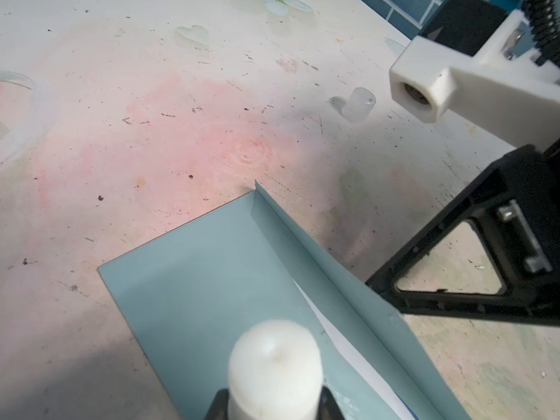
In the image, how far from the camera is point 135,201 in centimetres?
18.7

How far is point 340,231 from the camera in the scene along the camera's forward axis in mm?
230

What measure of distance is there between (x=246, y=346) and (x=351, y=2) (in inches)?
24.24

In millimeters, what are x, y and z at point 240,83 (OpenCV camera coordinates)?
(-39, -112, 298)

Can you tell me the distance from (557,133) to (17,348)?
24.8cm

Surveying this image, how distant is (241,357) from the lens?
69 millimetres

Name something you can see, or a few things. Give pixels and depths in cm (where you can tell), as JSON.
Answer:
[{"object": "small clear tube", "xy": [360, 105]}, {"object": "letter", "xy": [360, 360], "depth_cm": 17.4}, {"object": "white glue stick", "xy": [273, 375], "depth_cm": 6.5}]

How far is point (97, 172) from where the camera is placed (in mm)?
190

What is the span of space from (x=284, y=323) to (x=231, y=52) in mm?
312

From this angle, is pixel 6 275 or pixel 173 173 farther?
pixel 173 173

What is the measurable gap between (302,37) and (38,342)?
1.322 ft

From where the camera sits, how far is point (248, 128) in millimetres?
264

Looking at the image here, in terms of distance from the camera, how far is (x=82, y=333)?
0.451 feet

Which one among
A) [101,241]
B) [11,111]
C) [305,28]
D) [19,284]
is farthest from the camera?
[305,28]

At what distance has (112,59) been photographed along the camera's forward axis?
0.842 ft

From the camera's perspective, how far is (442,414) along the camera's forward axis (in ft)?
0.563

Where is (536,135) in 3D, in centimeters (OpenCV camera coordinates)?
(11.7, -3.1, 14.3)

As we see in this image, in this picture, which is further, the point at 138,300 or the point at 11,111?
the point at 11,111
